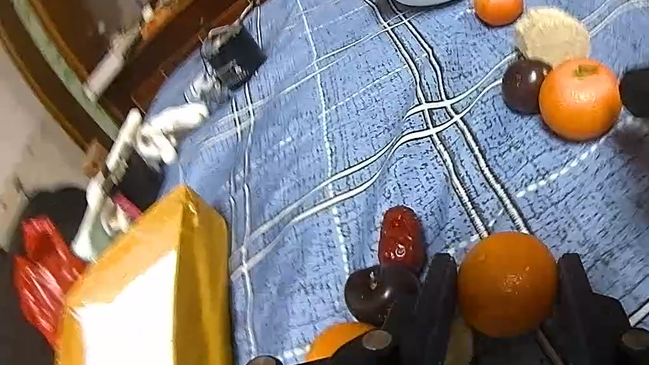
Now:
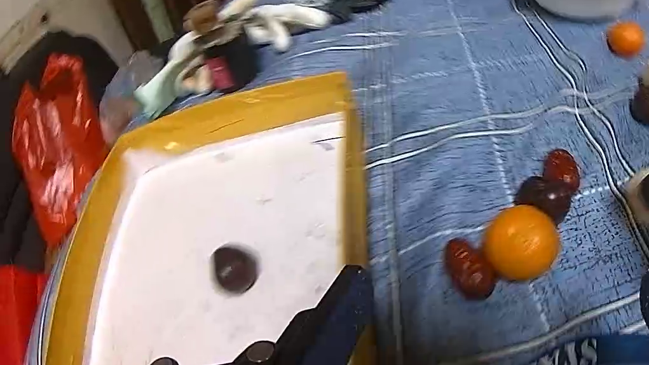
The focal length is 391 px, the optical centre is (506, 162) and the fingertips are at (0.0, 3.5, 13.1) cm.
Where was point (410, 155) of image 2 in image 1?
[261, 255]
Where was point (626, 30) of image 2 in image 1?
out of view
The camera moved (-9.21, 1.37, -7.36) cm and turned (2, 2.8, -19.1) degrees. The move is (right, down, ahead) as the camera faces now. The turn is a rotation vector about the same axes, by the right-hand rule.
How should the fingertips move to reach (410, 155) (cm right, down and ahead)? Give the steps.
Same point in image 1: (261, 255)
Lens distortion: too large to triangulate
Depth ≈ 24.4 cm
Right of the camera = (x - centre x) · depth / focal length = (410 - 506) · 24.4 / 391 = -6.0 cm
Down from the camera = (y - centre y) · depth / focal length = (155 - 162) · 24.4 / 391 = -0.4 cm
Offset = (right, down, depth) - fingertips = (-6.0, -0.4, 24.4) - (0.0, 3.5, 13.1) = (-6.0, -3.9, 11.3) cm
If I closed now, would that point be between the fingertips? no
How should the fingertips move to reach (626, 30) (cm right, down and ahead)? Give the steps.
Same point in image 1: out of view, so can't triangulate
Depth ≈ 31.9 cm
Right of the camera ≈ 10.5 cm
Down from the camera ≈ -11.6 cm
Offset = (right, down, depth) - fingertips = (10.5, -11.6, 31.9) - (0.0, 3.5, 13.1) = (10.5, -15.1, 18.8) cm
If I closed now, would that point be between the fingertips? no
